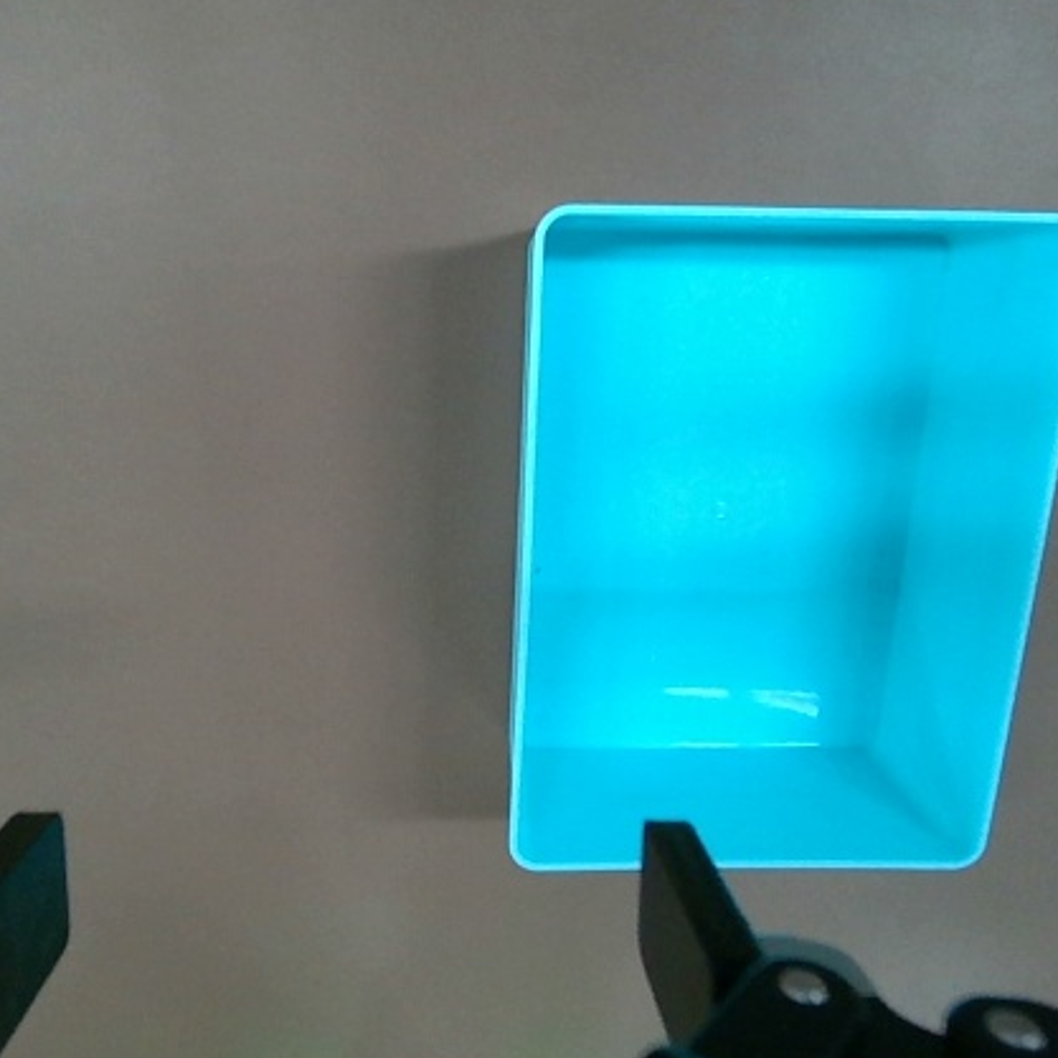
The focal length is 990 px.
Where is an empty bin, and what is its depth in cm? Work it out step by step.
Location: (554, 508)
Edge pixels: (793, 869), (814, 213)
Apparent span = √((814 − 793)² + (869 − 213)²) = 656 px
True span ≈ 33.9 cm
Depth = focal length × true span ÷ apparent span = 990 × 33.9 ÷ 656 = 51.2 cm
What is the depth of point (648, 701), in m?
0.575
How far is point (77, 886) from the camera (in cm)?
60.3
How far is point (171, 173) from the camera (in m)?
0.491
